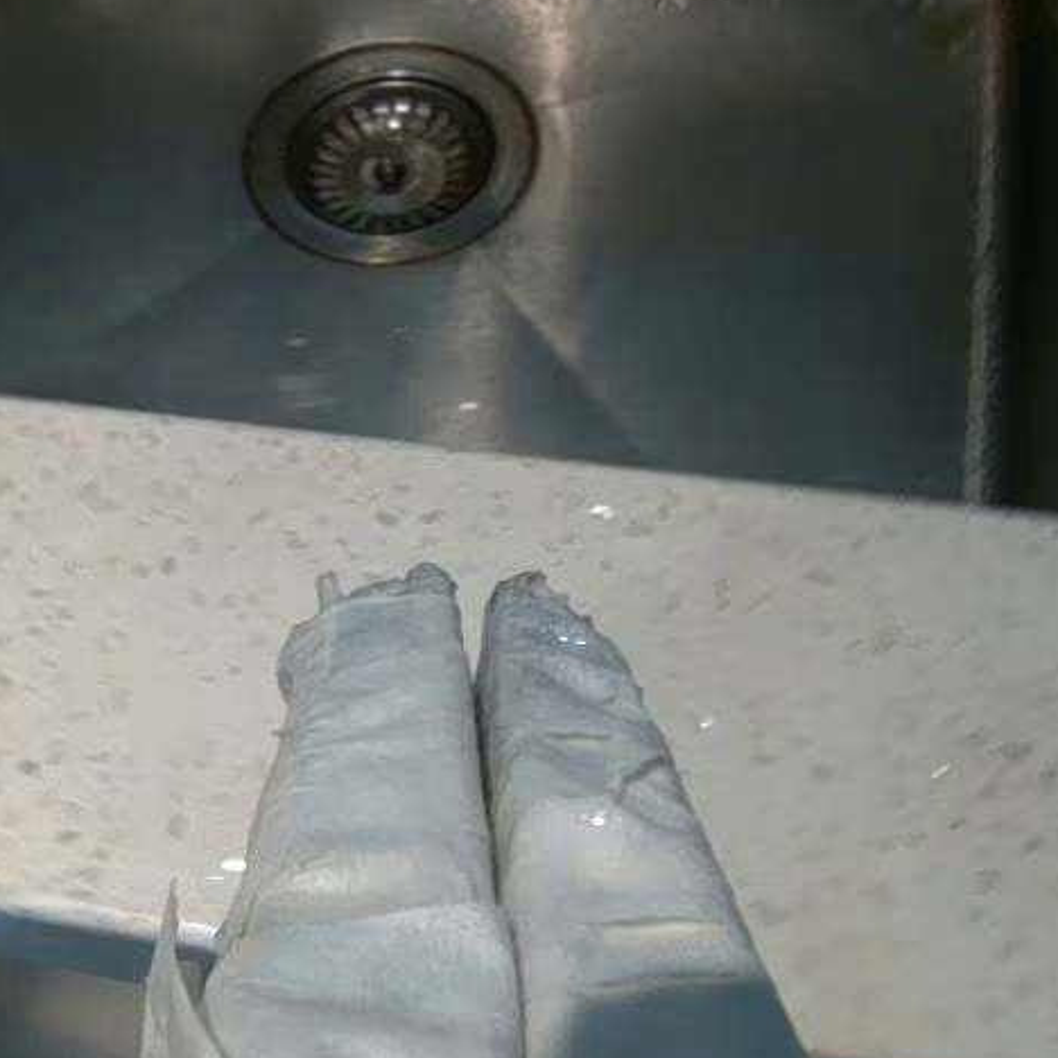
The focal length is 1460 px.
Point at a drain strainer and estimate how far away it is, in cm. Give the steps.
Location: (389, 148)
Endpoints: (245, 154), (532, 154)
Span in the image = 532 − 245 = 287 px
Real span ≈ 12.2 cm
Distance = focal length × real span ÷ span in the image = 1460 × 12.2 ÷ 287 = 62.1 cm
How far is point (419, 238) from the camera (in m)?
0.596
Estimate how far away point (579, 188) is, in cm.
59.8
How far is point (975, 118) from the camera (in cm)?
58.9
